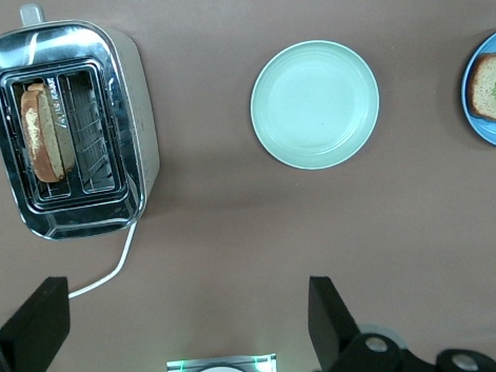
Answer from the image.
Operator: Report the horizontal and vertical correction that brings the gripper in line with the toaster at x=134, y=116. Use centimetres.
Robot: 8.4 centimetres to the left, 5.2 centimetres up
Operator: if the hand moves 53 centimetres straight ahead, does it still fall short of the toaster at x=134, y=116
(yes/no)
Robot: No
